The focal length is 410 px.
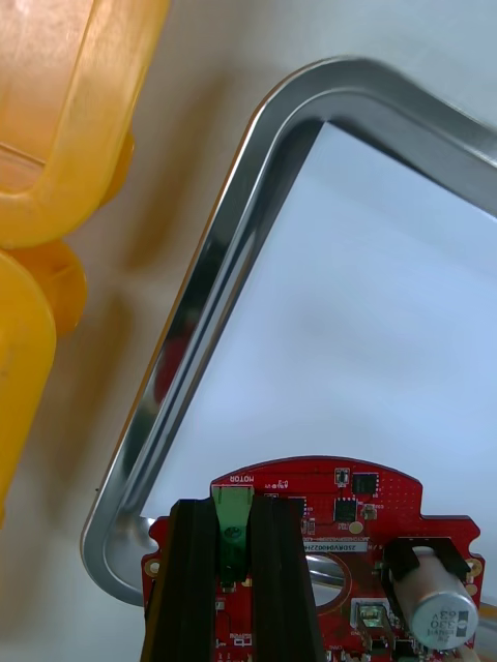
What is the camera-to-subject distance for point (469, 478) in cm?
23.3

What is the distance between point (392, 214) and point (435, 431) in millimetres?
121

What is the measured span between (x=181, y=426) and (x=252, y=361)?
0.048 meters

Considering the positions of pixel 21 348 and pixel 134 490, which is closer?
pixel 21 348

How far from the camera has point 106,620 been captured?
0.792 feet

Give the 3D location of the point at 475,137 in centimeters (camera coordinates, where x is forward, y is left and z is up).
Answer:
(14.6, -8.6, 6.7)

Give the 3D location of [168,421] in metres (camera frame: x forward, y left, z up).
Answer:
(0.195, 0.034, -0.048)

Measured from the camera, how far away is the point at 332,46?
0.532 feet

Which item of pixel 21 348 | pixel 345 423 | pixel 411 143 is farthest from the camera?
pixel 345 423

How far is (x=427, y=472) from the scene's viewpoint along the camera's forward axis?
22.8 centimetres

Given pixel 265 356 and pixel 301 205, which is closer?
pixel 301 205

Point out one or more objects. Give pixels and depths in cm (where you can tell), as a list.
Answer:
- tray [208, 309]: 16.4 cm
- board [358, 506]

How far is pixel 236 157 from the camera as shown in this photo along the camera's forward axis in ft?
0.465

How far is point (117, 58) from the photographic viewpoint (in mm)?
97

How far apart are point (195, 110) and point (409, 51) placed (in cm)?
9.1

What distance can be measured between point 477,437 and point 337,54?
0.206 m

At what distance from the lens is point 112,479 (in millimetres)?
176

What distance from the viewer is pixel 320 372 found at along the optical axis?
7.97 inches
